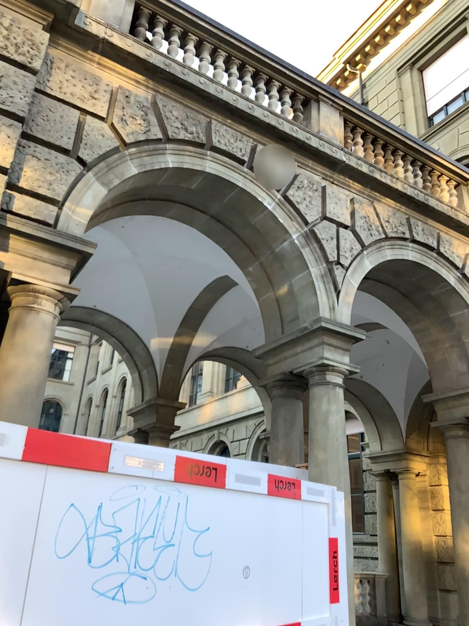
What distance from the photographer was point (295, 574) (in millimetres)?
3920

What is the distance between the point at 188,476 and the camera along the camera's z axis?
10.5 ft

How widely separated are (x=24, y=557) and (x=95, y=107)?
3839 mm

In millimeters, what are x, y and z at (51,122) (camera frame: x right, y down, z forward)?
(-1534, -1548, 4375)

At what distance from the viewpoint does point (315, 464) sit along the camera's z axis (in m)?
4.99

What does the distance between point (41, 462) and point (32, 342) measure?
1.65 meters

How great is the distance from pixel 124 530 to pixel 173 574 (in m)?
0.47

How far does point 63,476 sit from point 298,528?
88.3 inches

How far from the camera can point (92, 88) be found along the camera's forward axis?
482 centimetres

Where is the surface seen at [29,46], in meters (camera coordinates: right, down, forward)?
(-1.70, -2.16, 4.33)

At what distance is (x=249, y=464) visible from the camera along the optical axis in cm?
380

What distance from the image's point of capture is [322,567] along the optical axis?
14.1 ft

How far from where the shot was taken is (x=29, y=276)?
3941 mm

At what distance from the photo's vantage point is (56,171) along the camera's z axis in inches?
169

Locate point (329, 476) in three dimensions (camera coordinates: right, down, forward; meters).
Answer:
(0.92, 1.62, 4.95)

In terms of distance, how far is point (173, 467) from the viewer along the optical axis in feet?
10.1

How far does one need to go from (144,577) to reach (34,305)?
214 cm
